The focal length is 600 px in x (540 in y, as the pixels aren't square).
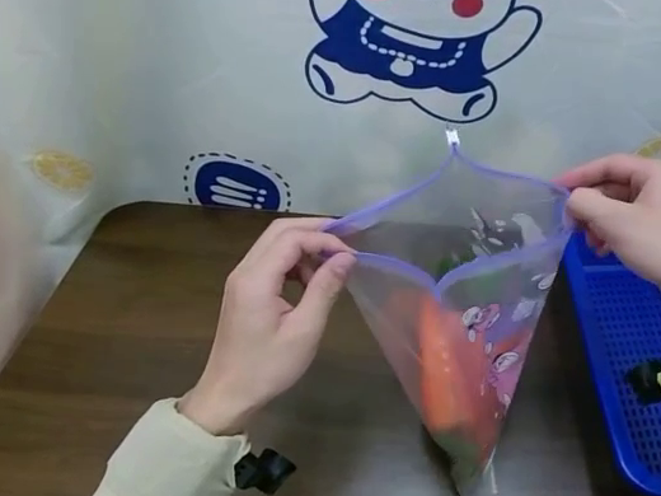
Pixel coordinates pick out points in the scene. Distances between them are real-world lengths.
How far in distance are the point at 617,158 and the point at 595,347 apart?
188 millimetres

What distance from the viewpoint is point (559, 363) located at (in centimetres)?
56.7

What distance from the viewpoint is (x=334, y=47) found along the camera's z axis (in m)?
0.554

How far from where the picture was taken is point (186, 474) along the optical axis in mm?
333

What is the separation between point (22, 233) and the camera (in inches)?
28.82

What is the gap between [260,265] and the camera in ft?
1.145

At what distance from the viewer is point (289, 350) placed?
34.7 cm

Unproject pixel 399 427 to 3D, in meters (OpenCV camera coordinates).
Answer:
(0.061, 0.181, 0.531)

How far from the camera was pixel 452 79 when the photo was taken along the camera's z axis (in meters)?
0.547

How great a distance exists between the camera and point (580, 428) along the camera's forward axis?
1.664 feet

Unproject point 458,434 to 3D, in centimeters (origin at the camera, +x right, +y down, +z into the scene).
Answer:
(10.0, 16.5, 45.7)

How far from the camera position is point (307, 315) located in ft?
1.160

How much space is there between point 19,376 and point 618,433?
563 millimetres

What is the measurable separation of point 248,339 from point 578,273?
0.302 m

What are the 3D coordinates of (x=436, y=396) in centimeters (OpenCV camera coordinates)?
(8.2, 13.0, 45.8)
